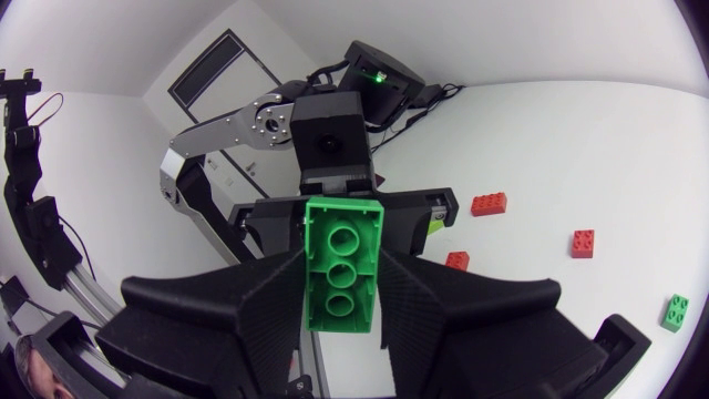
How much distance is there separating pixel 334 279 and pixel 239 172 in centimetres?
288.8

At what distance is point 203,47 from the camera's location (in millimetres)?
2314

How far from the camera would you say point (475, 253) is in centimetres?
35.2

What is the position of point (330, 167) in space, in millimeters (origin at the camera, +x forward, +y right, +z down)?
(167, -9, -13)

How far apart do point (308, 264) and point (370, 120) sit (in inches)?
5.73

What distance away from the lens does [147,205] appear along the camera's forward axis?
1492 mm

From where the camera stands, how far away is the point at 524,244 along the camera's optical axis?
29.2 centimetres

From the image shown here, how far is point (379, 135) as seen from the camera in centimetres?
122.2

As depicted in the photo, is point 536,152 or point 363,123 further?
point 536,152

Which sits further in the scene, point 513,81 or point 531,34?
point 513,81

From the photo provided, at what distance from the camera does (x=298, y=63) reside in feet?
8.50

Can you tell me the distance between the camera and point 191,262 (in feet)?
5.05

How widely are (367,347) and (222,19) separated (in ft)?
10.97

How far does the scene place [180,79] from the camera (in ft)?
7.67

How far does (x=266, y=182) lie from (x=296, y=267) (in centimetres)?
289.8

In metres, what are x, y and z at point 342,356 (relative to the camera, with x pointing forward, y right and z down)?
(0.366, -0.004, 0.293)

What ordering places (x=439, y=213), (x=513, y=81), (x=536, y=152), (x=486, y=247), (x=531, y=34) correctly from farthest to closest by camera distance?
(x=513, y=81)
(x=531, y=34)
(x=536, y=152)
(x=486, y=247)
(x=439, y=213)

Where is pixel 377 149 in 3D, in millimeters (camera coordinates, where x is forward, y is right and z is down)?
(1088, 140, -166)

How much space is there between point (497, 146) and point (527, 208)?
219 mm

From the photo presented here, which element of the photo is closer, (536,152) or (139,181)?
(536,152)

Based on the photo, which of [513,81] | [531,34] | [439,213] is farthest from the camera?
[513,81]

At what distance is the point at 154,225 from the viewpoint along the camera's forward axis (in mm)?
1436

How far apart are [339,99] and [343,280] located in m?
0.10
